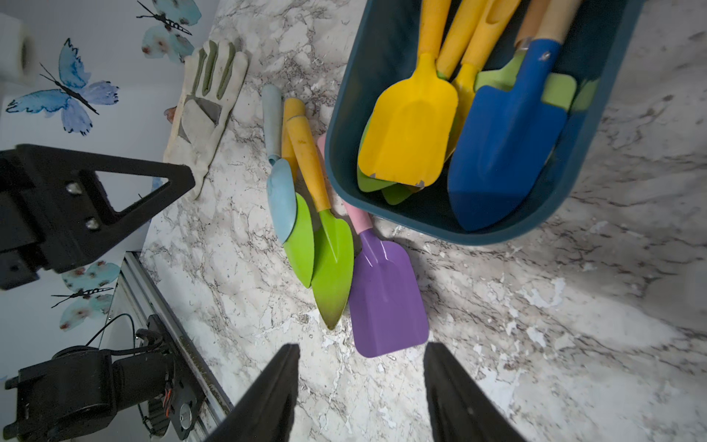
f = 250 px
Scanning this photo from top to bottom, which do you reach first, the purple shovel near [387, 294] or the blue shovel near [505, 153]?
a: the blue shovel b: the purple shovel
a
When passing the blue shovel near [505, 153] over to the purple shovel near [387, 294], does the object travel rightward in the photo?
a: no b: yes
a
Trimming the image upward from its lower edge, which of the purple shovel near [387, 294] or the blue shovel near [505, 153] is the first to be trimmed off?
a: the blue shovel b: the purple shovel
b
To check whether a tray fits between them, you run a ruler from the purple shovel near [387, 294] toward the blue shovel near [505, 153]. Which way in the picture does it point, left or right?
a: left b: right
b
